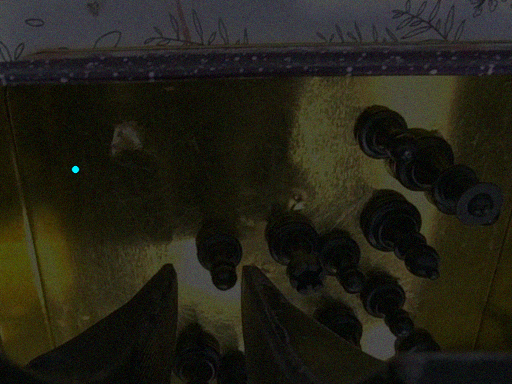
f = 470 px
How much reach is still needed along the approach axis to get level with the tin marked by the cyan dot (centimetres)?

2.9 centimetres

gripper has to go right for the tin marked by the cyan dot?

no

